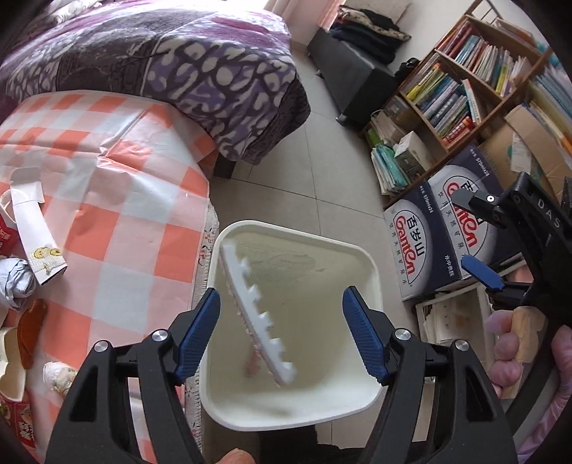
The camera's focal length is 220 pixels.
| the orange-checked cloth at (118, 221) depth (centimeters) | 18.2 |
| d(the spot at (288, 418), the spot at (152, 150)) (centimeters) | 35.9 |
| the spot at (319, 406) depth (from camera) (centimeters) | 20.2 |
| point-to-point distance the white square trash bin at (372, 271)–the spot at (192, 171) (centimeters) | 28.7 |
